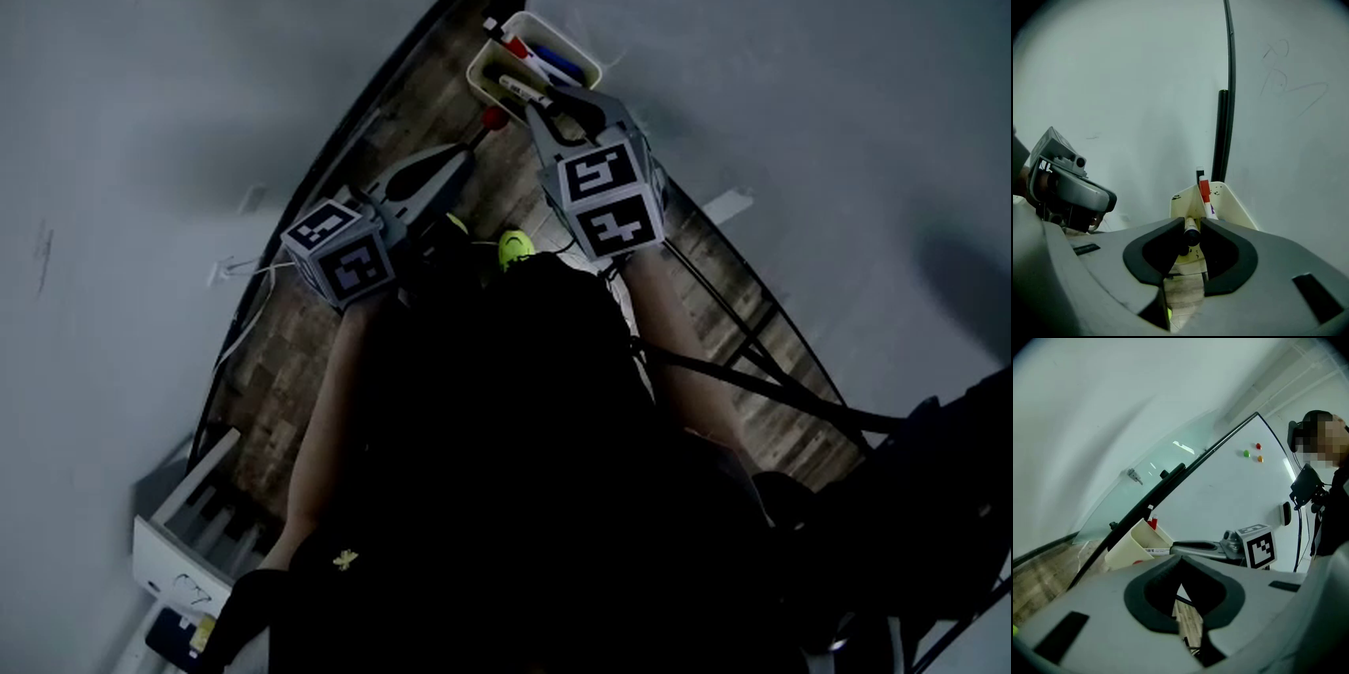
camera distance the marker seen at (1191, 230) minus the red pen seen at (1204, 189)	-5.1 centimetres
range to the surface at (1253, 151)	9.5 centimetres
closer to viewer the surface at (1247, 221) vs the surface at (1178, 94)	the surface at (1247, 221)
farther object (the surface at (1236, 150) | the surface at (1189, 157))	the surface at (1189, 157)
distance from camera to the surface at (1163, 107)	48.3 centimetres
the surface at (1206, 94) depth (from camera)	45.2 centimetres
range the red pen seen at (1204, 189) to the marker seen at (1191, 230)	6.7 centimetres
